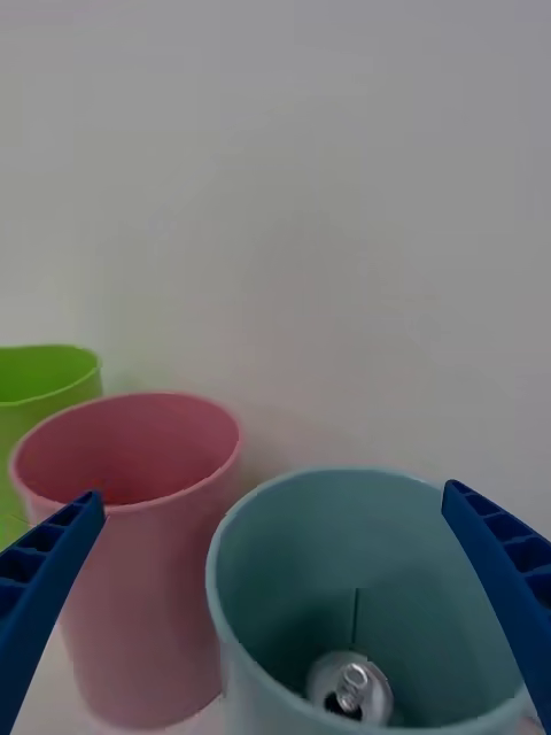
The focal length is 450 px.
Let me know whether the aluminum can seen at (x=347, y=688) is farther from the camera than 17 centimeters.
Answer: yes
Let me know whether the surface at (x=398, y=173) is farther from the camera than 19 centimeters.
Answer: yes
Let me know whether the surface at (x=109, y=48) is farther from the camera than 70 centimeters.
Answer: no
Let me know whether the surface at (x=465, y=28) is farther from the camera than 60 centimeters.
Answer: no
Let me know whether the surface at (x=327, y=601) is farther from the camera than 59 centimeters.
Answer: no
Let me know whether the surface at (x=379, y=196) is farther from the camera than 70 centimeters.
Answer: no
Estimate how far the aluminum can seen at (x=347, y=688) lies from the surface at (x=379, y=196) in the physical scene.
Answer: 36 centimeters
